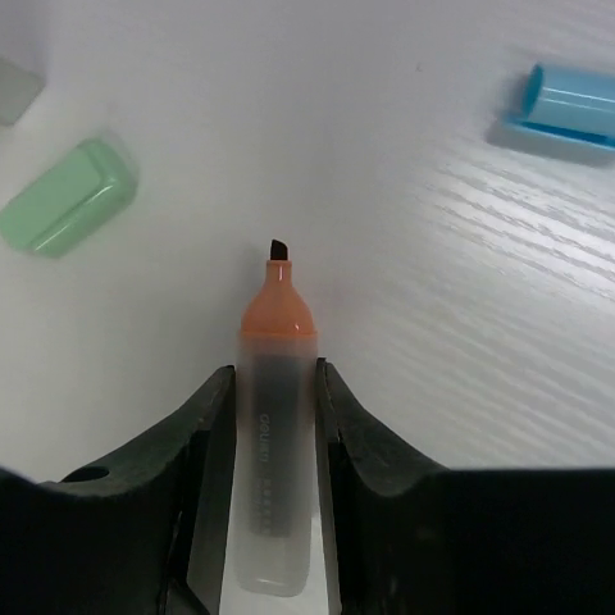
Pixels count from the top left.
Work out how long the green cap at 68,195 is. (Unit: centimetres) 4.7 centimetres
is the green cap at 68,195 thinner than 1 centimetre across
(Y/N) N
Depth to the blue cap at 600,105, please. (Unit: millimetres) 134 millimetres
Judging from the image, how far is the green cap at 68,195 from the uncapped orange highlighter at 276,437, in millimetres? 100 millimetres
